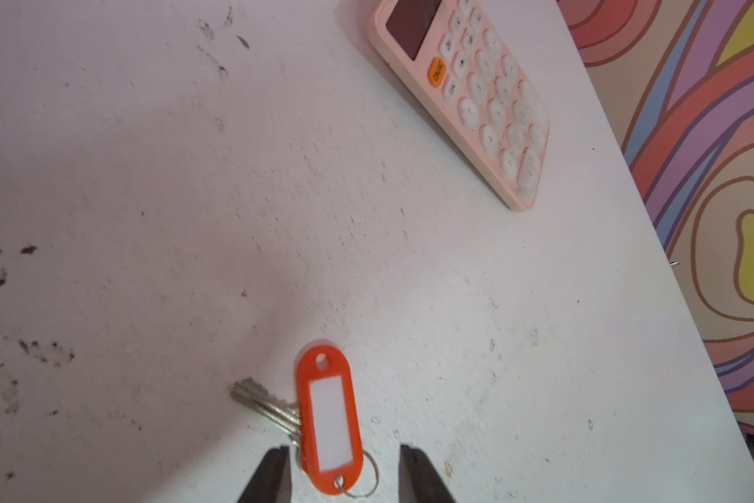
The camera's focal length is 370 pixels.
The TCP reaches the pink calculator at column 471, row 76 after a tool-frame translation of 7.4 centimetres right, 7.9 centimetres up and 17.3 centimetres forward.
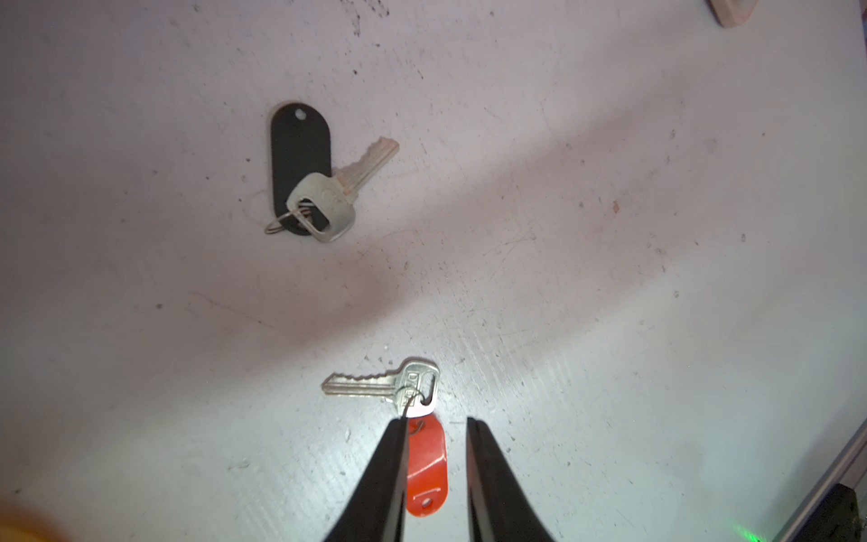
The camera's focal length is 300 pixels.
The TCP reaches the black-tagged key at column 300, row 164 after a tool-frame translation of 5.5 centimetres left, 6.7 centimetres up and 6.6 centimetres forward.
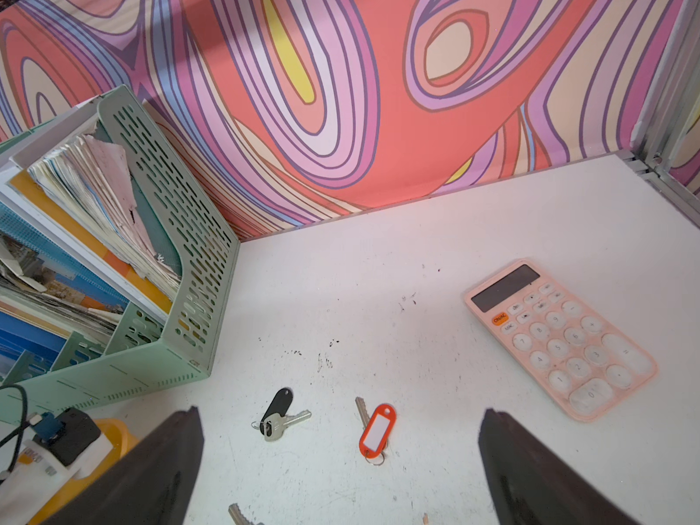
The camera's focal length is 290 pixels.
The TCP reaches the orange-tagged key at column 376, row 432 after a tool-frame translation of 2.8 centimetres right, 17.8 centimetres down and 12.5 centimetres forward.
